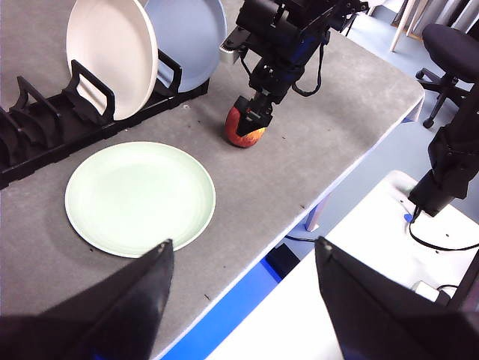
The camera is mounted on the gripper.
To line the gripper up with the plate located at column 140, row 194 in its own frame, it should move 15.3 cm to the left and 12.2 cm down.
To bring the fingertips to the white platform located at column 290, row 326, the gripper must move 5.8 cm to the right, 25.8 cm down and 23.0 cm forward.
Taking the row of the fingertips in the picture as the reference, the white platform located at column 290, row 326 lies below it.
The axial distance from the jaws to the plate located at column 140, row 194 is 34.4 cm.
